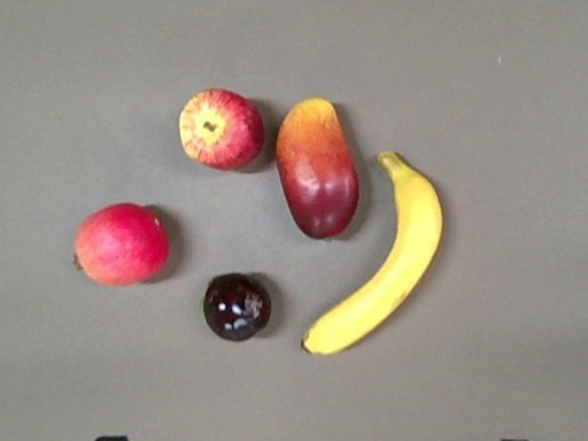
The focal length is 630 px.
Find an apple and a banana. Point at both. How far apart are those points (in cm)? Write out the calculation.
Apple: at (221, 123), depth ≈ 52.4 cm
Banana: at (371, 304), depth ≈ 53.0 cm
Gap in the image plane ≈ 19.8 cm
Depth gap = 53.0 - 52.4 = 0.6 cm
Total distance = sqrt(gap in the image plane^2 + depth gap^2) = sqrt(19.8^2 + 0.6^2) = 19.8 cm
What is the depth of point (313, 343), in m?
0.546
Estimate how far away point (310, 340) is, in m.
0.546
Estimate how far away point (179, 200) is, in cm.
59.9
